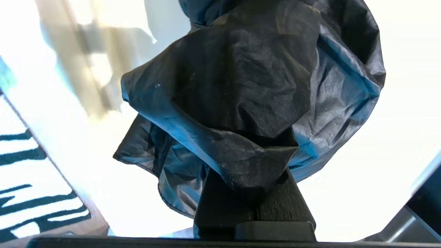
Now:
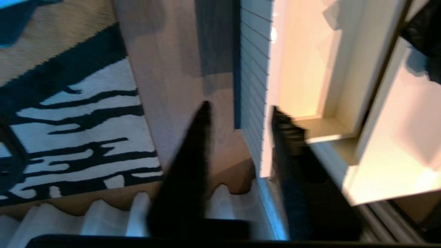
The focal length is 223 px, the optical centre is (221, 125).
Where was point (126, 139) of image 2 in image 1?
[30, 185]
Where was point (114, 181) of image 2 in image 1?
[25, 229]
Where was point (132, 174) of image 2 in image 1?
[48, 219]
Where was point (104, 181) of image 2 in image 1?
[12, 231]
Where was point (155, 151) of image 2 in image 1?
[73, 192]
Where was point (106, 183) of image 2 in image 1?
[15, 232]
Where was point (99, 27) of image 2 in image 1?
out of view
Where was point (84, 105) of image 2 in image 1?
out of view
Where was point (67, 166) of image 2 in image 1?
out of view
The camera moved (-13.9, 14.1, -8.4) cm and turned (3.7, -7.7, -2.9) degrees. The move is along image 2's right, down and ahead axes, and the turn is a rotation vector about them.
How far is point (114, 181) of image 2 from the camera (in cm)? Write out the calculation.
Same point in image 1: (25, 229)
Lens distortion: small
Without the rotation = (25, 229) rotated by (-3.7, 7.7, 2.9) degrees = (63, 227)
Shift in x = 63 - 114 = -51 px
Pixels from centre = 63 - 221 = -158 px
Depth = (focal length * move right - pixels from centre * move ahead) / shift = (223 * (-13.9) - (-158) * (-8.4)) / (-51) = (-3099.7 - 1327.2) / (-51) = -4426.9 / (-51) = 86.8 cm
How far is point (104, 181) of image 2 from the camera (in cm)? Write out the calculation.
Same point in image 1: (12, 231)
Lens distortion: small
Without the rotation = (12, 231) rotated by (-3.7, 7.7, 2.9) degrees = (52, 227)
Shift in x = 52 - 104 = -52 px
Pixels from centre = 52 - 221 = -169 px
Depth = (focal length * move right - pixels from centre * move ahead) / shift = (223 * (-13.9) - (-169) * (-8.4)) / (-52) = (-3099.7 - 1419.6) / (-52) = -4519.3 / (-52) = 86.9 cm
